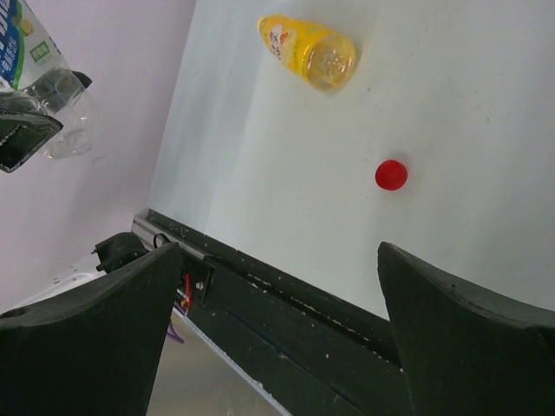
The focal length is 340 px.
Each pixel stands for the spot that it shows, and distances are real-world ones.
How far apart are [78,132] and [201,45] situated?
20.36 inches

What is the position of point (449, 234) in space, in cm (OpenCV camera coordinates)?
(15.7, 2.3, 31.5)

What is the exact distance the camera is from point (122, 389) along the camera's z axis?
96 mm

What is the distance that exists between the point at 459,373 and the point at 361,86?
38.9 cm

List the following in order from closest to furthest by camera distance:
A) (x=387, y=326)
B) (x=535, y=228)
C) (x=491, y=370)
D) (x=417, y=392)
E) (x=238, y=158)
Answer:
(x=491, y=370), (x=417, y=392), (x=535, y=228), (x=387, y=326), (x=238, y=158)

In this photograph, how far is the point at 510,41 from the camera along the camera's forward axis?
300mm

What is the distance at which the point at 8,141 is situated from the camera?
31.2cm

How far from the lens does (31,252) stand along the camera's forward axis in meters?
0.757

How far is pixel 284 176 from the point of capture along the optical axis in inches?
19.40

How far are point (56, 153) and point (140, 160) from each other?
551 millimetres

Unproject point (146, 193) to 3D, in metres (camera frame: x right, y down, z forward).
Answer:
(-0.358, -0.043, 0.897)

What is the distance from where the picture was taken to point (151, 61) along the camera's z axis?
2.742 feet

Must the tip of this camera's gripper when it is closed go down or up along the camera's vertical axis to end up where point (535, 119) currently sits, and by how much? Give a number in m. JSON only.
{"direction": "up", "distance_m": 0.092}

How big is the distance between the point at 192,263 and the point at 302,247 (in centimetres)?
26.7

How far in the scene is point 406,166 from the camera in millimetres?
356

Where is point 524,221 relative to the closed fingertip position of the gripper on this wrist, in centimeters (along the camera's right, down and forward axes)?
(19.9, -0.8, 12.4)

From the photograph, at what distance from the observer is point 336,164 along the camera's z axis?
0.425m

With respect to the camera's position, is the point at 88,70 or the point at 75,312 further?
the point at 88,70

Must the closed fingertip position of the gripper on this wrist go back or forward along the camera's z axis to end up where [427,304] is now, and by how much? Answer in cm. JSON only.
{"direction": "back", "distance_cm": 5.2}

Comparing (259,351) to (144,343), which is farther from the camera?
(259,351)

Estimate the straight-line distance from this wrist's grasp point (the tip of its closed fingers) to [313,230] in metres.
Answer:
0.292

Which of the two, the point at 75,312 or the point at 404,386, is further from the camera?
the point at 404,386

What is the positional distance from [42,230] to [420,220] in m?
0.802

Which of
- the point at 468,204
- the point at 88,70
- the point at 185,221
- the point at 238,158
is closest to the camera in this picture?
the point at 468,204

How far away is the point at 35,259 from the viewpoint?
0.764m

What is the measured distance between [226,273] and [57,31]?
63.0cm

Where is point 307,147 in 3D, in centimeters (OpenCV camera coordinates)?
(3.6, -8.6, 46.7)
